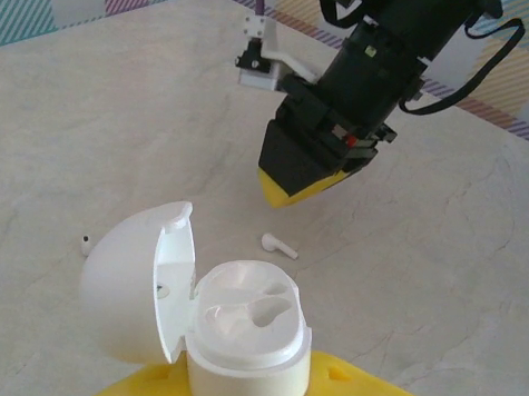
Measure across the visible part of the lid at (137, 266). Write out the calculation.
Real size ≈ 2.5 cm
Endpoints: (137, 214), (137, 362)
Size in the image = 362 − 214 = 148 px
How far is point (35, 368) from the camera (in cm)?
27.1
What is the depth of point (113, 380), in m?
0.273
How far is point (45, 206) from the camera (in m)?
0.363
